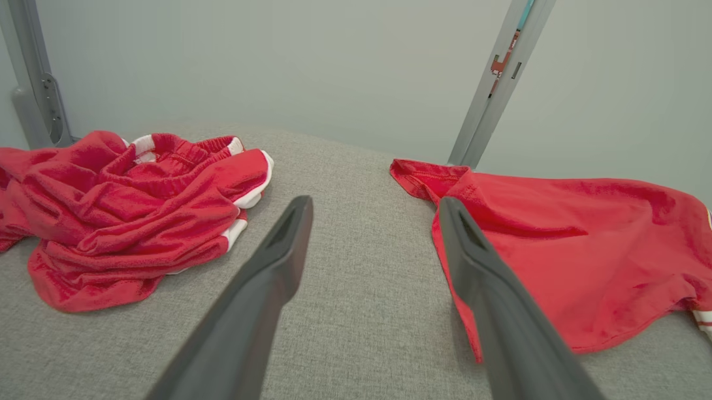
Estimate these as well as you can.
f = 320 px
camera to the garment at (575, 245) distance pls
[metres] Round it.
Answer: about 0.29 metres
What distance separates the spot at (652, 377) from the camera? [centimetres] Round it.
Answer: about 22 centimetres
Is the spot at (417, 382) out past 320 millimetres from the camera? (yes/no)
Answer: no
